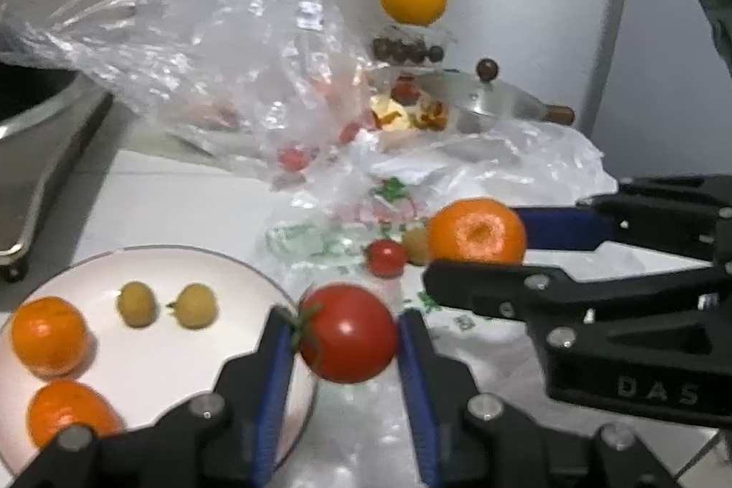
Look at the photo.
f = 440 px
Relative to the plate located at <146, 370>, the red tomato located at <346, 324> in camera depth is closer.
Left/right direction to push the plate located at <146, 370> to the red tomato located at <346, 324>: right.
